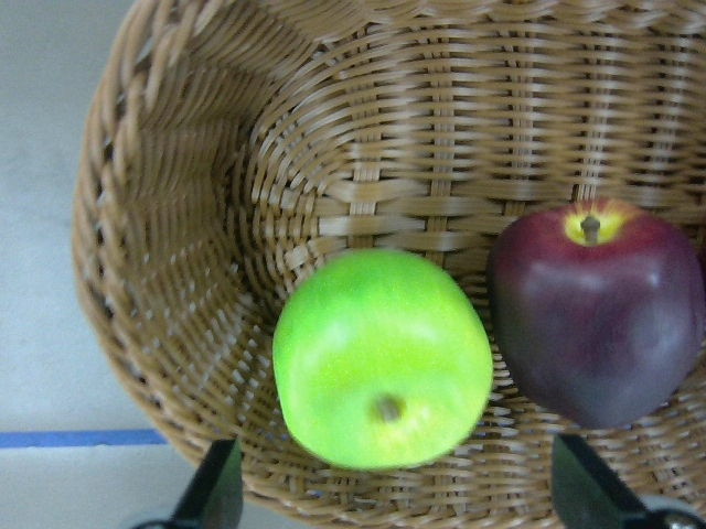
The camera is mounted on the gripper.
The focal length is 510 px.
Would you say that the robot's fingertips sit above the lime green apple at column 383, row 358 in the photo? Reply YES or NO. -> NO
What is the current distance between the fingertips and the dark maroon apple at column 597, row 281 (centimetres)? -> 8.9 cm
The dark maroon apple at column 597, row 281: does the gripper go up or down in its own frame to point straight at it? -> up
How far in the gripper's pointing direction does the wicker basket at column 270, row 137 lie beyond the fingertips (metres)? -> 0.063 m
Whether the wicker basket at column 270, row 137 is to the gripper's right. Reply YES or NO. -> NO
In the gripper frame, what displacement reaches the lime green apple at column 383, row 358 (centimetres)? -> left: 0.3 cm, up: 2.6 cm and forward: 0.9 cm
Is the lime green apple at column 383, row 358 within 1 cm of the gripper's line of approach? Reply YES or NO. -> NO
